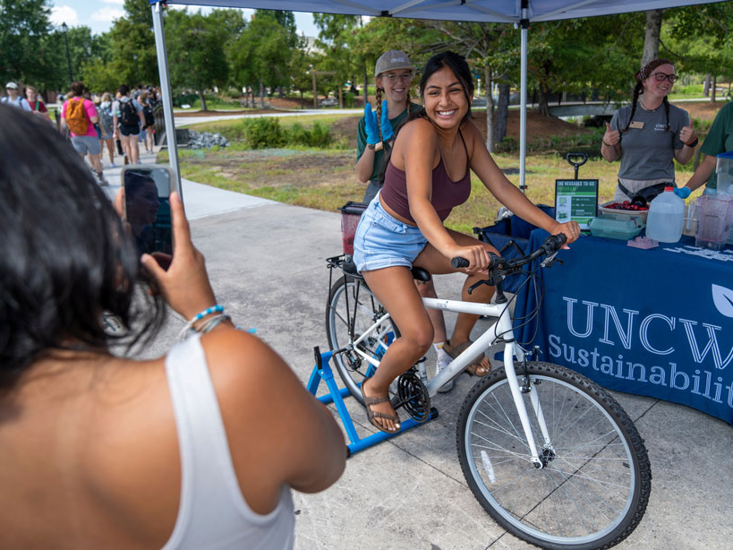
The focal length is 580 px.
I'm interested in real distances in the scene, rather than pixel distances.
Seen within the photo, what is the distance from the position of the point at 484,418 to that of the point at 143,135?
2170 centimetres

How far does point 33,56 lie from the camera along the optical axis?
45.0 metres

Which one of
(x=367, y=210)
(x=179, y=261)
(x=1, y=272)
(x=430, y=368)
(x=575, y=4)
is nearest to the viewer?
(x=1, y=272)

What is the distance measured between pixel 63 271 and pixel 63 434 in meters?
0.20

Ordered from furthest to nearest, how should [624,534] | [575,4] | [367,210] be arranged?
[575,4], [367,210], [624,534]

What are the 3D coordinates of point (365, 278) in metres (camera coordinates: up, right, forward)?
(-0.02, 0.00, 2.88)

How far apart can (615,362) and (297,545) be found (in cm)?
212

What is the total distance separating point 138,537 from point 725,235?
11.0 feet

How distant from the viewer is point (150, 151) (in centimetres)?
1750

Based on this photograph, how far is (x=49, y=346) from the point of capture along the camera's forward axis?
2.35 ft

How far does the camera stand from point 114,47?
5572 centimetres

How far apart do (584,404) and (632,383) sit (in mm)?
883

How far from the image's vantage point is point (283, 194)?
10.7m

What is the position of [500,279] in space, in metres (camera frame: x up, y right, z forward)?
(-0.02, 0.55, 2.37)

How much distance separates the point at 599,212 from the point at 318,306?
2.47 meters

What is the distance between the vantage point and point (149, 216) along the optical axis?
1057mm

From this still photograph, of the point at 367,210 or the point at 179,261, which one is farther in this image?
the point at 367,210

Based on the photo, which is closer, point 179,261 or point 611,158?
point 179,261

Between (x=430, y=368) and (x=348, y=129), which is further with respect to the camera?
(x=348, y=129)

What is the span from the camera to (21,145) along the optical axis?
0.69 metres

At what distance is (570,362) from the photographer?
12.0 ft

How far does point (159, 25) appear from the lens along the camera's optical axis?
3.80m

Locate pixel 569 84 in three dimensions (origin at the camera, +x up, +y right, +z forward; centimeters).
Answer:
(546, 584, 1669)
